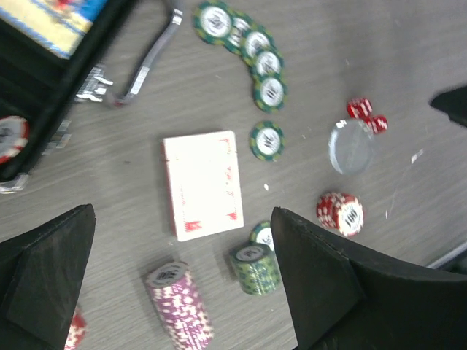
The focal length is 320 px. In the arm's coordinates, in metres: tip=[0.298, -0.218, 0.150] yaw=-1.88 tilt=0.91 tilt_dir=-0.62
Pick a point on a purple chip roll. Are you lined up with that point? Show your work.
Purple chip roll: pixel (173, 291)
Where the gripper would land if it went straight down: (125, 194)
Gap right in the image ≈ 0.032 m
Gap up in the image ≈ -0.077 m
Image right, in the arm's axes = (cos(yaw), sin(yaw)) = (cos(-1.88), sin(-1.88)) = (-0.304, -0.953)
Image up, in the arm's axes = (-sin(yaw), cos(yaw)) = (0.953, -0.304)
Move = gap right × image right + gap up × image up = 0.032 × (-0.304, -0.953) + (-0.077) × (0.953, -0.304) = (-0.083, -0.007) m
Goal = tip + move = (0.298, -0.218) + (-0.083, -0.007) = (0.215, -0.225) m
Distance to move = √((-0.083)² + (-0.007)²) = 0.083 m
Lined up (within 0.02 m)? 0.083 ≥ 0.02, so no
